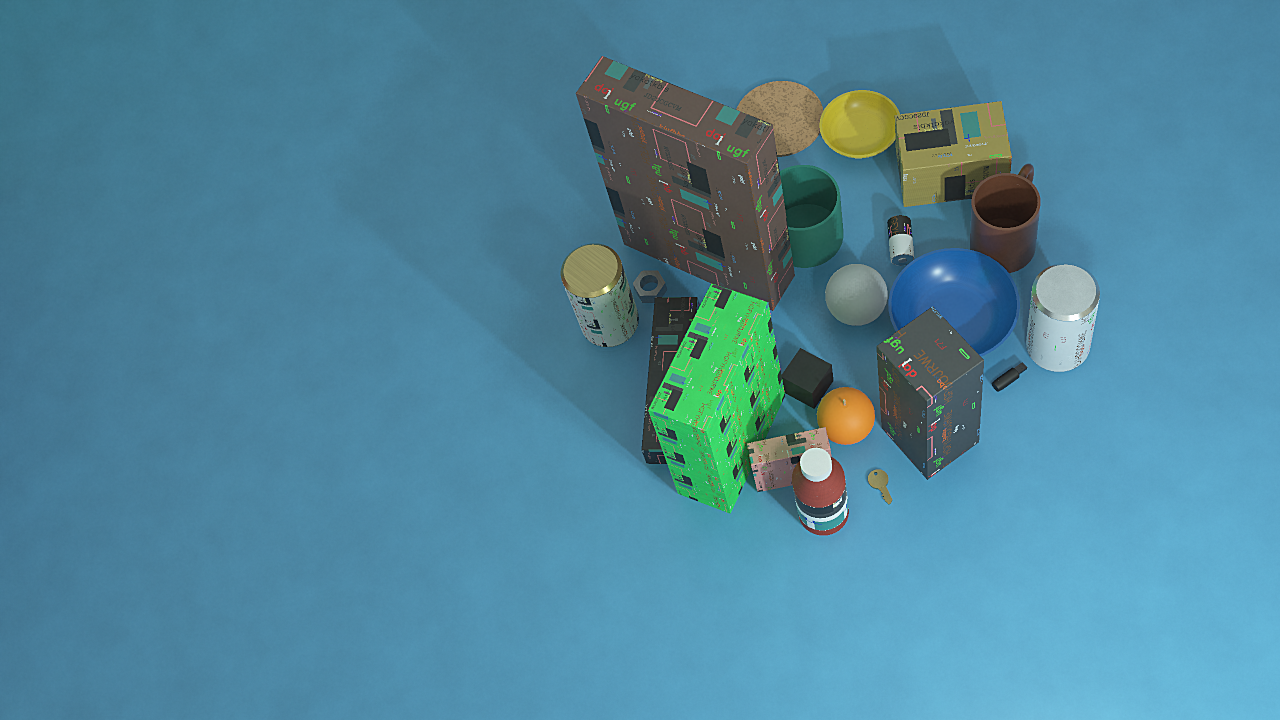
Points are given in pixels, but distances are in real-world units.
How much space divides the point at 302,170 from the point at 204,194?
0.409 feet

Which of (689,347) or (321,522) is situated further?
(321,522)

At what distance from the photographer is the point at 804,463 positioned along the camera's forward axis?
159.7 centimetres

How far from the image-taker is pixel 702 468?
5.373ft

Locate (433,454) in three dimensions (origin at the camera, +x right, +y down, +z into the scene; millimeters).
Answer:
(-226, 103, 1811)

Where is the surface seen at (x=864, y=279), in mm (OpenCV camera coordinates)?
(238, -85, 1751)

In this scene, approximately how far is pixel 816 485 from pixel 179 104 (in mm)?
1000

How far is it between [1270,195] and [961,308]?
35.8 cm

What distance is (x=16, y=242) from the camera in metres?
2.033

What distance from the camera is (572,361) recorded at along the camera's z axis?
1.837 meters

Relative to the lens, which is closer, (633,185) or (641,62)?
(633,185)

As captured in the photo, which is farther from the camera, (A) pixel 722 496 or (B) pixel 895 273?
(B) pixel 895 273

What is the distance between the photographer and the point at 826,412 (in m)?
1.706

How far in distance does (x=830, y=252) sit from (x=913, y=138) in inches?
6.03

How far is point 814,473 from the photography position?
5.218 feet

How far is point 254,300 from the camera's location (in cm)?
193.9

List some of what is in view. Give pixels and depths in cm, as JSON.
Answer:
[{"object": "mug", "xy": [810, 210], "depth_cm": 187.2}, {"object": "box", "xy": [950, 151], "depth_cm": 179.3}]

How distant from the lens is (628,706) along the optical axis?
165.0cm
